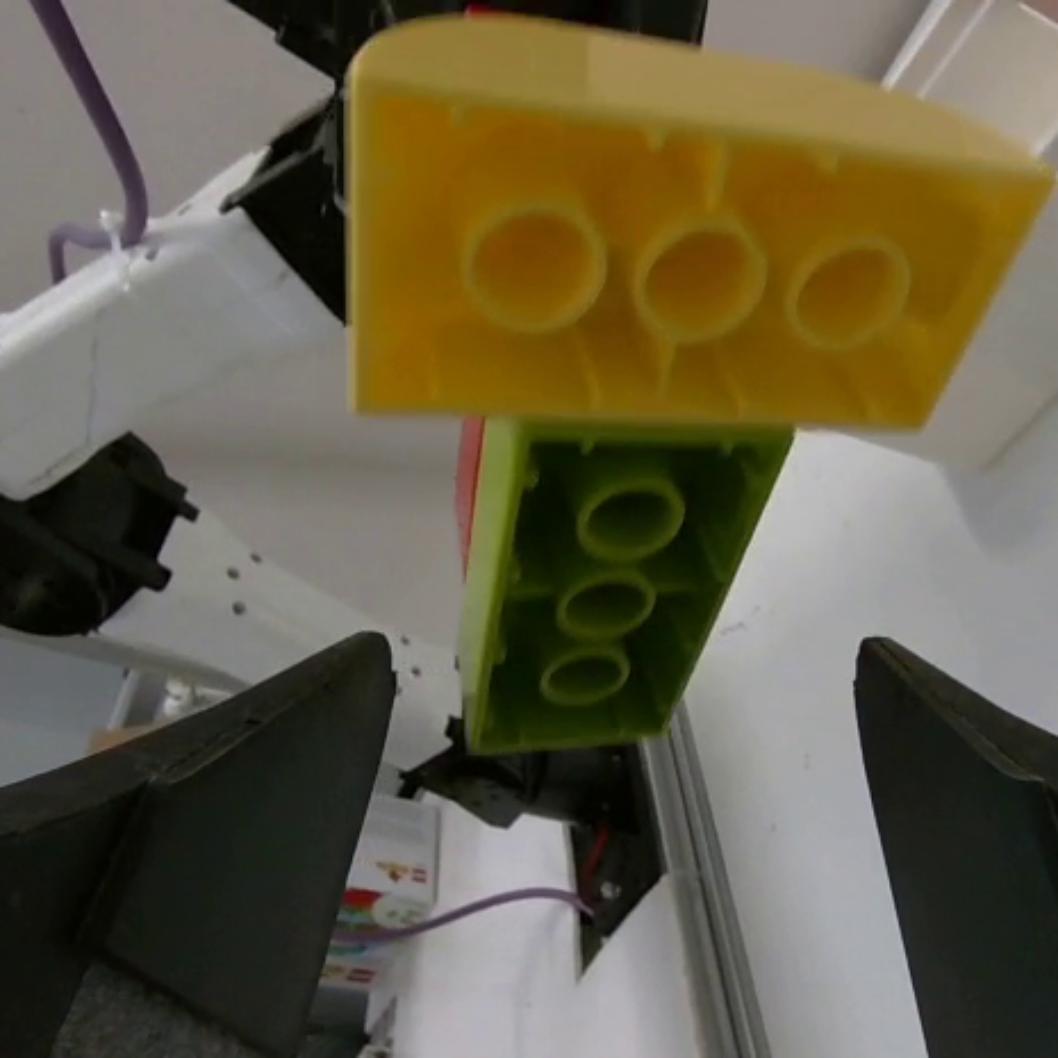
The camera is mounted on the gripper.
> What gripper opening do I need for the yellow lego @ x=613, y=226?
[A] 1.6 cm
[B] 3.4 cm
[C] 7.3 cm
B
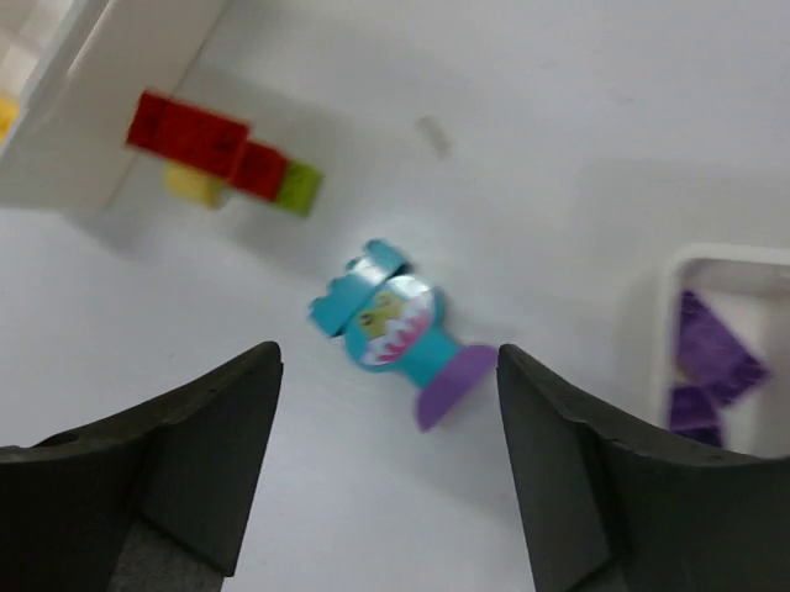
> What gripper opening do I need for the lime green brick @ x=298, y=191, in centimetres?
2.1 cm.
